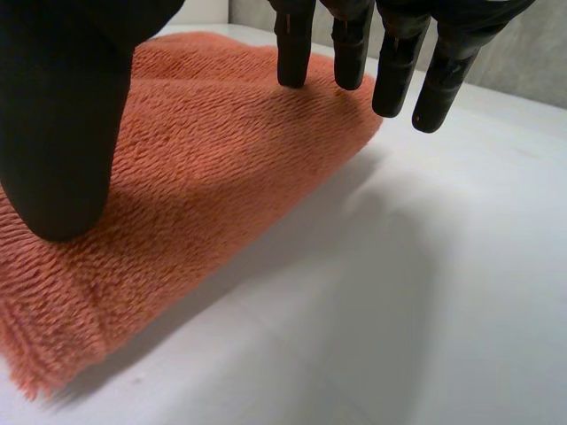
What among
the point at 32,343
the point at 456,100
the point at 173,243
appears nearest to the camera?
the point at 32,343

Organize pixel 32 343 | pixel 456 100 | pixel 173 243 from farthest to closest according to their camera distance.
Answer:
1. pixel 456 100
2. pixel 173 243
3. pixel 32 343

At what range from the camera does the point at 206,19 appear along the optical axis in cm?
76.4

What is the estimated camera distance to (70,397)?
0.101 meters

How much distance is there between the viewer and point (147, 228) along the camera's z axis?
125mm

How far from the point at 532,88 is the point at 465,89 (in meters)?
0.087

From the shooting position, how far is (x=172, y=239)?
128 millimetres

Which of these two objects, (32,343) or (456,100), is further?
(456,100)

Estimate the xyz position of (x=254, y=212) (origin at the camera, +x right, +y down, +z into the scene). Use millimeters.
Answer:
(-11, 1, 152)

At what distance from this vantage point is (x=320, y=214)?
192 millimetres

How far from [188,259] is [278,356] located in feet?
0.154

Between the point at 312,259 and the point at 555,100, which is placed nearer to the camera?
the point at 312,259

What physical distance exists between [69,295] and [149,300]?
0.023 m

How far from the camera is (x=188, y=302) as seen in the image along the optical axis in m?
0.134

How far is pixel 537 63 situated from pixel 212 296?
551 mm

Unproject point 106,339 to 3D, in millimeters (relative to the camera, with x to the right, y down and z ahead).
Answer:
(-50, 37, 100)

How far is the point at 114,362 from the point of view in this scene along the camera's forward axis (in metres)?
0.110

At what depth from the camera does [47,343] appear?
0.087m

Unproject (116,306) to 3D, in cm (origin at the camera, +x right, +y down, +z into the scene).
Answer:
(-5.1, 3.0, 10.9)

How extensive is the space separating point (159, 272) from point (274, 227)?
0.071 m

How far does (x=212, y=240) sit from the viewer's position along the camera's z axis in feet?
0.451

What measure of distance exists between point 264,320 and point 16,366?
75 millimetres

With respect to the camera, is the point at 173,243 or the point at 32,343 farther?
the point at 173,243
